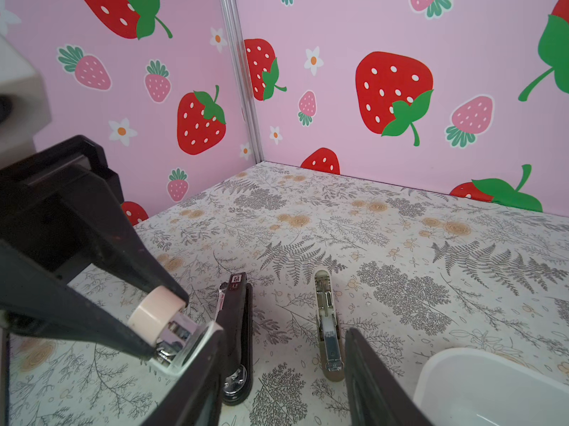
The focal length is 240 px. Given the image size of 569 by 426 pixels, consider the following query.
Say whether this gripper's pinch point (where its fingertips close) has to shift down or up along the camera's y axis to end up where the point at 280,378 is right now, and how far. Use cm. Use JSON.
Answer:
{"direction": "down", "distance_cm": 12.3}

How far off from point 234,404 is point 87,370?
0.21 meters

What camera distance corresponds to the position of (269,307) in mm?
348

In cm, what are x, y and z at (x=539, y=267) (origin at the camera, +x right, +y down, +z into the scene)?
(35.4, 7.1, 33.0)

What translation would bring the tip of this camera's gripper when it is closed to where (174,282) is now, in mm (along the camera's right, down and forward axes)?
(-58, -13, 34)

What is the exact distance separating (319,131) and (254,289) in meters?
0.51

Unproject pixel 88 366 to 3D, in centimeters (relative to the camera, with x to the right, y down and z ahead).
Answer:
(-25.3, 18.6, 31.6)

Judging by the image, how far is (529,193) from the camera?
45.2 cm

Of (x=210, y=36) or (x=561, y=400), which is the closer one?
(x=561, y=400)

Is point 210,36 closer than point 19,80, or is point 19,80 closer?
point 19,80

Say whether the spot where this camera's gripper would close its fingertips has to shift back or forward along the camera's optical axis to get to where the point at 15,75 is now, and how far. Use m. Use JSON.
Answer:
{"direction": "back", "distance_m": 0.024}

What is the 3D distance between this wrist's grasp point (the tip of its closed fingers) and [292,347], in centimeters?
22.5

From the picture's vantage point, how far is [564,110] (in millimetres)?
381

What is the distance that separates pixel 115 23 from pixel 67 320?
2.320 ft

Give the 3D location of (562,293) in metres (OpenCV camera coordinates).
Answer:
(0.343, 0.093, 0.295)

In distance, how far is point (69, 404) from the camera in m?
0.28

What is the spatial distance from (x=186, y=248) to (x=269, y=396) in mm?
330

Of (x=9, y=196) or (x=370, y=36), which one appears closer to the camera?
(x=9, y=196)

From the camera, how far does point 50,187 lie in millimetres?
116

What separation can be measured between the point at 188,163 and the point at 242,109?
0.27 metres

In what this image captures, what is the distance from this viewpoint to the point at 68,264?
5.77 inches

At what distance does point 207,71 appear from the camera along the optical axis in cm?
72.9

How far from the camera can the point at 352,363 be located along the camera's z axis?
0.08 m

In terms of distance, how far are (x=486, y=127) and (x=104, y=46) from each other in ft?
2.75

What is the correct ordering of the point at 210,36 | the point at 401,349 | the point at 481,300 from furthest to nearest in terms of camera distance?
the point at 210,36, the point at 481,300, the point at 401,349

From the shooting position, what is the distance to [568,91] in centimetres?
37.0

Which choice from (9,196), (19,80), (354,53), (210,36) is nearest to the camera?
(19,80)
